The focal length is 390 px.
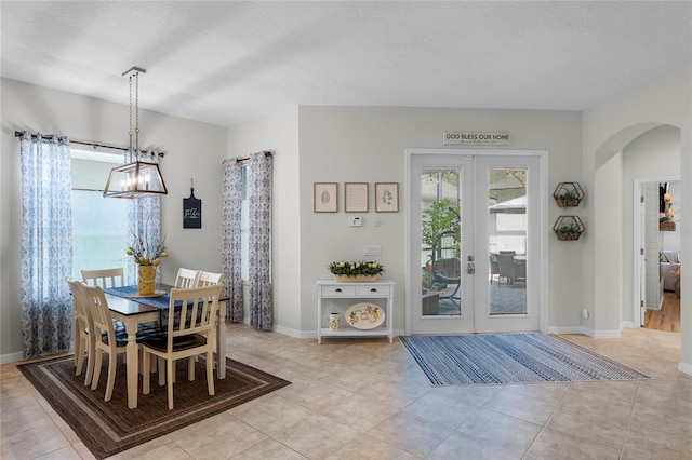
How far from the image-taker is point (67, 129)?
4.34 meters

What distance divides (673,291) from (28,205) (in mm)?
10725

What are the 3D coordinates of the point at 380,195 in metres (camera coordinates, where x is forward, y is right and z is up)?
(4.83, 0.43, 0.43)

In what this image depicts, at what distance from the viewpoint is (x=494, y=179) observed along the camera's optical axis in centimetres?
498

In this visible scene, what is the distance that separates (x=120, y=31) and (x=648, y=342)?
6.31m

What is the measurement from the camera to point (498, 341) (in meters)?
4.58

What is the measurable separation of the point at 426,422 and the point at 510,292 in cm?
282

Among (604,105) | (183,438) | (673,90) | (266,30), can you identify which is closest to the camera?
(183,438)

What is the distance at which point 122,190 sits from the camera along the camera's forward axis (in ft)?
12.3

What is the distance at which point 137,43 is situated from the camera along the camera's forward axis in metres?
3.21

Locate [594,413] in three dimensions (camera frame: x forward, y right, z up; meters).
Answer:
(2.84, 1.82, -1.35)

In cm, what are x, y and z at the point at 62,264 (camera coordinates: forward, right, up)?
(420, -309, -37)

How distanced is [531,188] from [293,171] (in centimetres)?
307

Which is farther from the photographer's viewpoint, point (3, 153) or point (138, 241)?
point (138, 241)

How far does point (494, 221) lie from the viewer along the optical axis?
4973 mm

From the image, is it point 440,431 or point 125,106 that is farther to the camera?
point 125,106

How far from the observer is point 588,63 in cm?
358

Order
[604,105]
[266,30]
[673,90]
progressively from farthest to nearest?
1. [604,105]
2. [673,90]
3. [266,30]

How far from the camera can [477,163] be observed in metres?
4.93

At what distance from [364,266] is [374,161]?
1321 mm

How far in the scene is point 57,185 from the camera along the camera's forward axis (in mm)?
4164

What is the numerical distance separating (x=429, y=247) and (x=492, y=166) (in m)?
1.32
